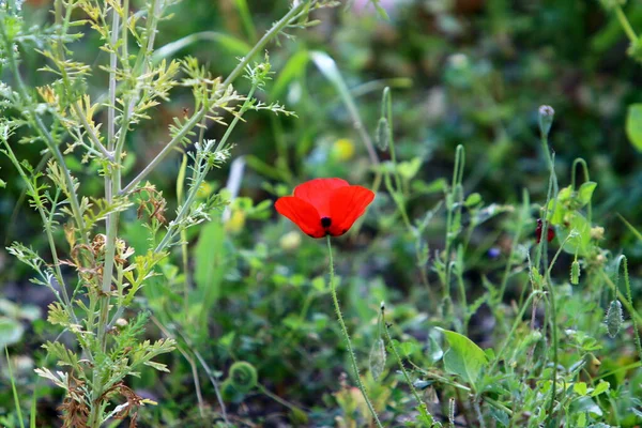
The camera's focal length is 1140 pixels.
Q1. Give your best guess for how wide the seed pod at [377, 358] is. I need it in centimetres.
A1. around 0.8 centimeters

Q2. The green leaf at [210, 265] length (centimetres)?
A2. around 7.3 centimeters

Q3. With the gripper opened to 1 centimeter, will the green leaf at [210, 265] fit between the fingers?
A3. no

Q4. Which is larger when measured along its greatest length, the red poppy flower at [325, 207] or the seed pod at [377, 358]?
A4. the red poppy flower

